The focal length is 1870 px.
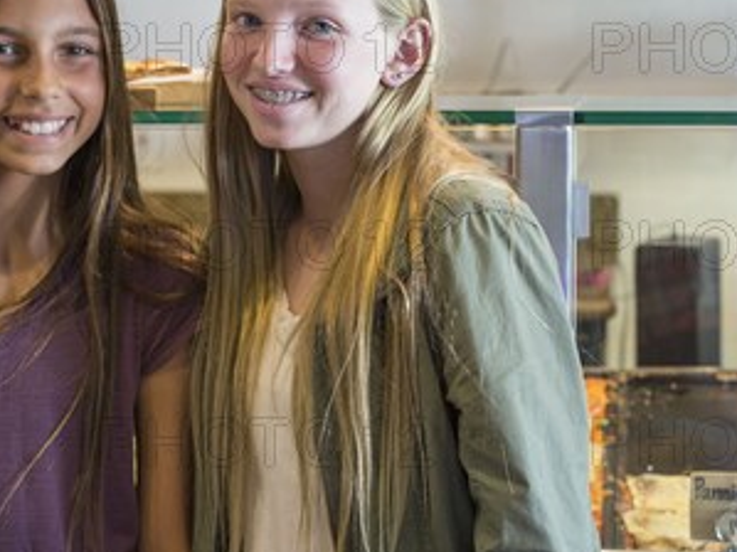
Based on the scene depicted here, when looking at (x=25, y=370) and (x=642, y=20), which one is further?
(x=642, y=20)

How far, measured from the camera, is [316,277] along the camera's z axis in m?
1.71

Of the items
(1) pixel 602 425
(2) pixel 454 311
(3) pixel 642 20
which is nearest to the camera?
(2) pixel 454 311

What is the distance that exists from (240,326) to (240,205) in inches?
4.8

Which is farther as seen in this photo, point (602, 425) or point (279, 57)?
point (602, 425)

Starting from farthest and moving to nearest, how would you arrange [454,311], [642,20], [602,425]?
[642,20], [602,425], [454,311]

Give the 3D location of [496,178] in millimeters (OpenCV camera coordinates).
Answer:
(113, -86, 1655)

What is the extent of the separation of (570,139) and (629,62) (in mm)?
3488

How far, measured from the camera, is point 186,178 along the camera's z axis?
193 inches

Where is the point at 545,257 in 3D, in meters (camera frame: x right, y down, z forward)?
(0.15, -0.02, 1.60)

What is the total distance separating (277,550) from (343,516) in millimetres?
109

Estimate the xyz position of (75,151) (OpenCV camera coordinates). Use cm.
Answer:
(-28, -12, 179)

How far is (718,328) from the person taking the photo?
2649 millimetres

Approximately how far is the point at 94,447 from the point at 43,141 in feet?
0.96

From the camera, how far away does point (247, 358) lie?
1.70 metres

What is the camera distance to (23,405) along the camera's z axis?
1.76 meters

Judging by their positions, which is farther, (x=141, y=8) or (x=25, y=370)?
(x=141, y=8)

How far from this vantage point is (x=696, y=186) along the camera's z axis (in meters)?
3.04

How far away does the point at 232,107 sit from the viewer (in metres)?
1.75

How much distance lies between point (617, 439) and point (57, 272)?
2.76 feet

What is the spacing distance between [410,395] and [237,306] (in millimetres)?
203

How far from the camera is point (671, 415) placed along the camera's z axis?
234 centimetres

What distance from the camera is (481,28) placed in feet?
16.4
